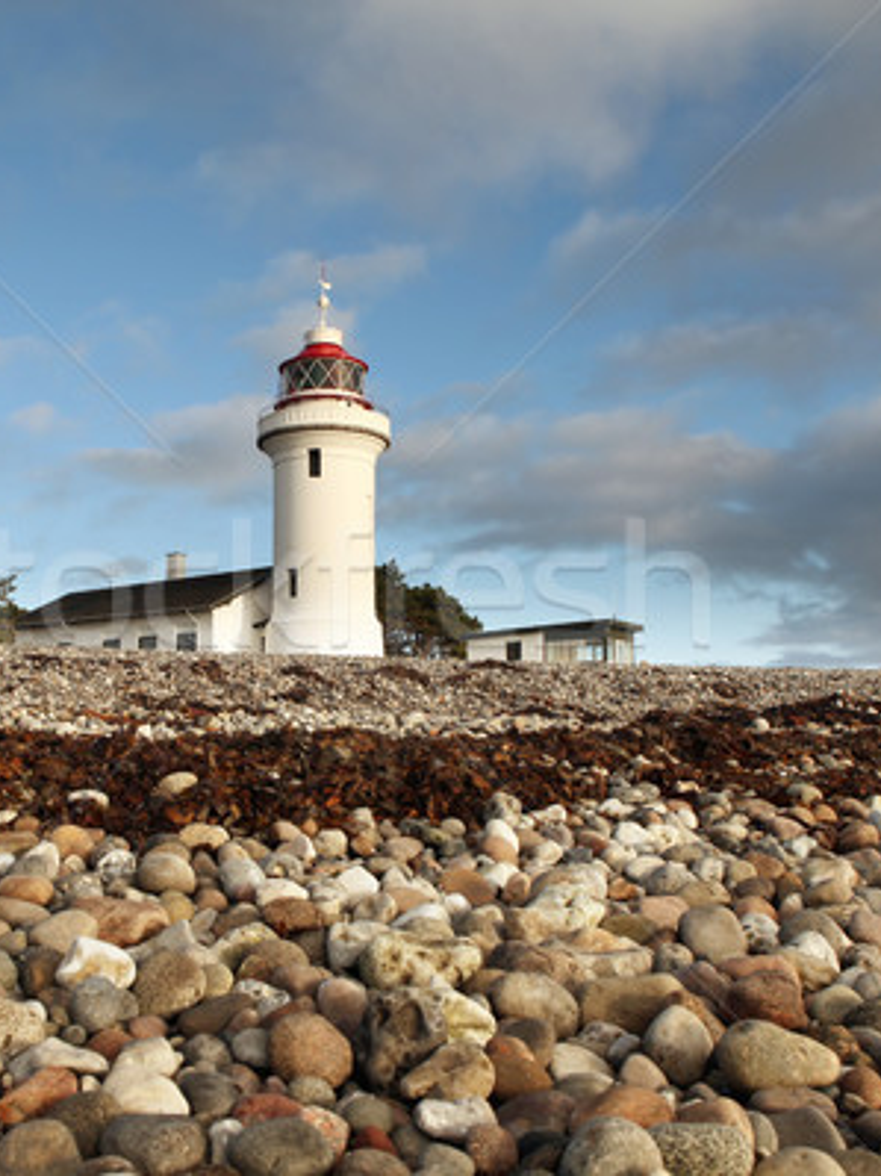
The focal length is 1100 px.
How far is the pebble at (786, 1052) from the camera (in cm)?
268.9
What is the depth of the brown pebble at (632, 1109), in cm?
243.6
